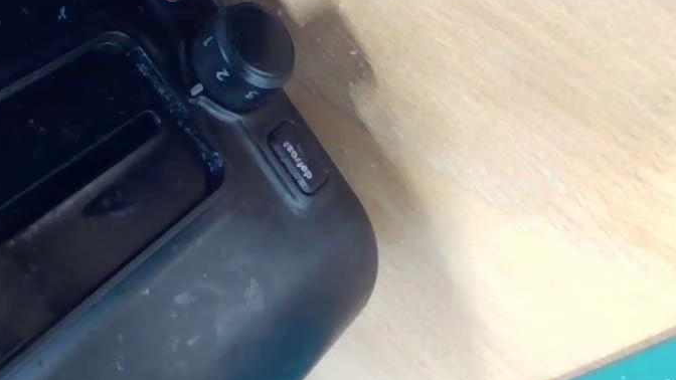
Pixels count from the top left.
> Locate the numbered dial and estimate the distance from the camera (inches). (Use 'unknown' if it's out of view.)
(242, 58), 10 inches
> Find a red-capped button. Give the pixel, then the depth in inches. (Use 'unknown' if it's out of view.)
unknown
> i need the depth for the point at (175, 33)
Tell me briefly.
Somewhere near 10 inches.
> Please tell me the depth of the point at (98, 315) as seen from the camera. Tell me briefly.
About 8 inches from the camera.
